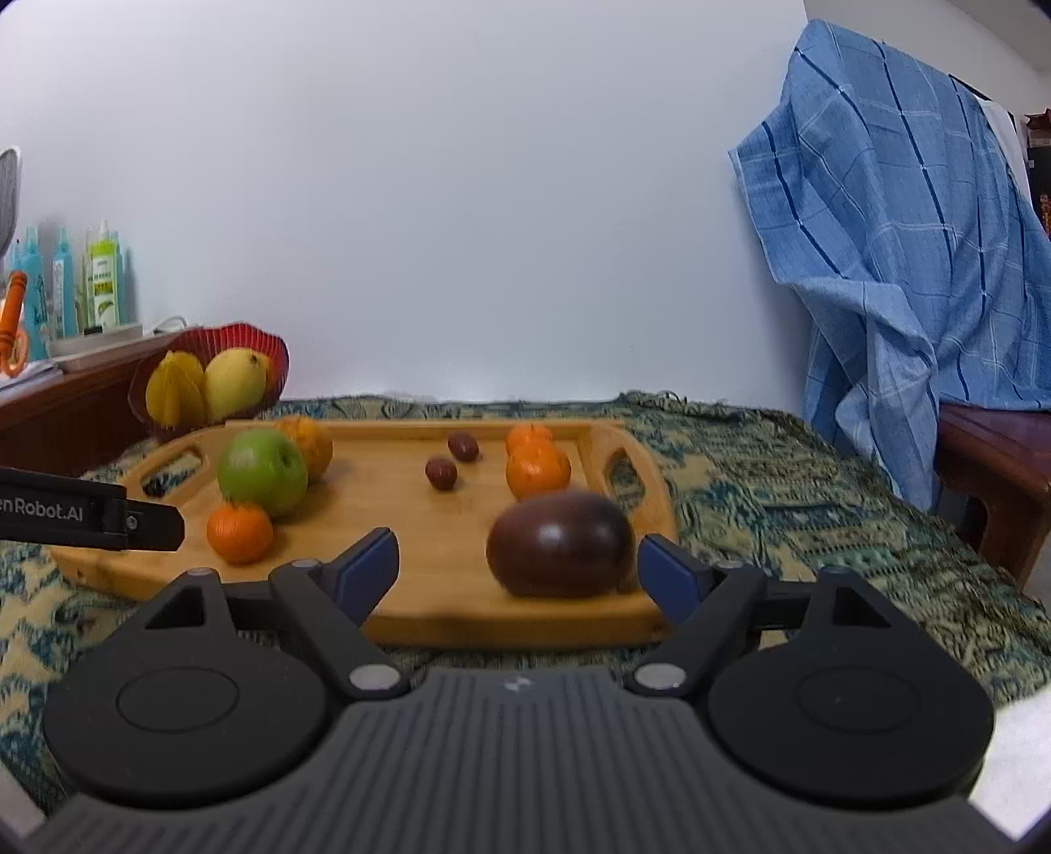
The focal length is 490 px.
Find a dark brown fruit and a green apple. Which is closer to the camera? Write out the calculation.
Dark brown fruit: at (556, 544), depth ≈ 19.2 cm
Green apple: at (261, 466), depth ≈ 26.0 cm
Compare the depths: 19.2 < 26.0
Answer: dark brown fruit
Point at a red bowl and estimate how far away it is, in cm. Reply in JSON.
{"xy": [205, 345], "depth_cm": 59.2}
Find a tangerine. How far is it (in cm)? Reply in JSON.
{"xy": [238, 532], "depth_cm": 22.9}
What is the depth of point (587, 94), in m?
0.600
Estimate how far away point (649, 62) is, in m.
0.578
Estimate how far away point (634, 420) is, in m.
0.538
